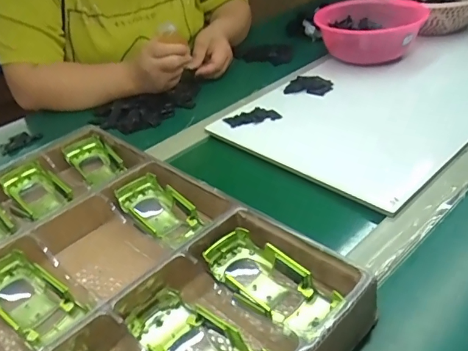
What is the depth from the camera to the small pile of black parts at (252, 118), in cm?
69.0
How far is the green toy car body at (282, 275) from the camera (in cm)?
38.7
